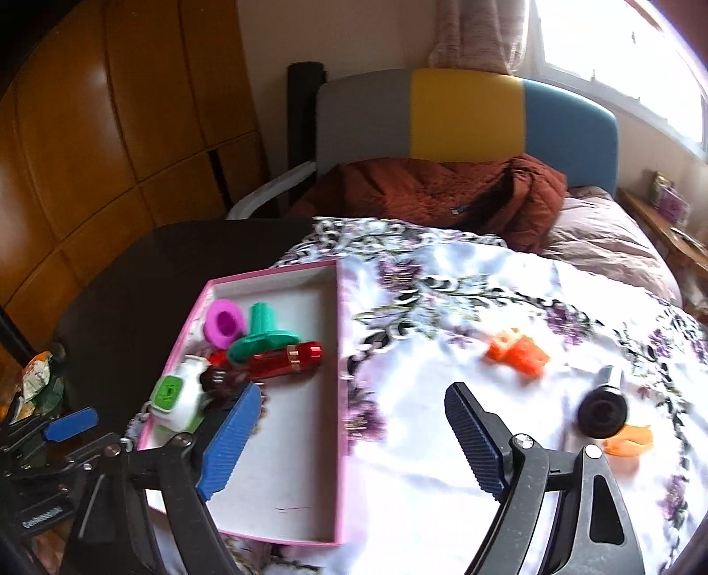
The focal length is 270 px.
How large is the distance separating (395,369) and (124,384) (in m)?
0.355

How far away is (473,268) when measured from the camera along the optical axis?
0.345 meters

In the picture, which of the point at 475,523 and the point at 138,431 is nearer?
the point at 475,523

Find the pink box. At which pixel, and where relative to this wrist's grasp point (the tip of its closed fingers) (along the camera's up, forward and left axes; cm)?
(339, 398), offset (-3.2, 7.1, 1.1)

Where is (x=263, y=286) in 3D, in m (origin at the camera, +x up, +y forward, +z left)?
(0.031, 0.351, 0.119)

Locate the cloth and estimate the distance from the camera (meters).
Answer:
(443, 283), 0.328 meters

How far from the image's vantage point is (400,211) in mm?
580

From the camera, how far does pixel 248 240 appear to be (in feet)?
1.601

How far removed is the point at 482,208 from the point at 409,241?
285 mm

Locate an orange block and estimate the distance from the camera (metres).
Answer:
(516,352), 0.230 metres

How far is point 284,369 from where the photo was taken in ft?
0.777

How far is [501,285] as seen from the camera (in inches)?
12.44

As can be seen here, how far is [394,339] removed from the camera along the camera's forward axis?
0.890ft

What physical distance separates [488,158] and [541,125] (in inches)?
9.19

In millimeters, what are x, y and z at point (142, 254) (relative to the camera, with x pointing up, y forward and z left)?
(151, 571, 575)

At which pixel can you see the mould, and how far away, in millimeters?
(217, 381), 180 millimeters

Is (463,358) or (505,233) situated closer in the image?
(463,358)

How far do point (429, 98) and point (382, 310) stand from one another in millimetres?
799

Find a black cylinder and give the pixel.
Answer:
(604, 409)

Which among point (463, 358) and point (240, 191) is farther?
point (240, 191)

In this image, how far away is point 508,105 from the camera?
56.2 centimetres

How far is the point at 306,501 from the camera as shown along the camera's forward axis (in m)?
0.165
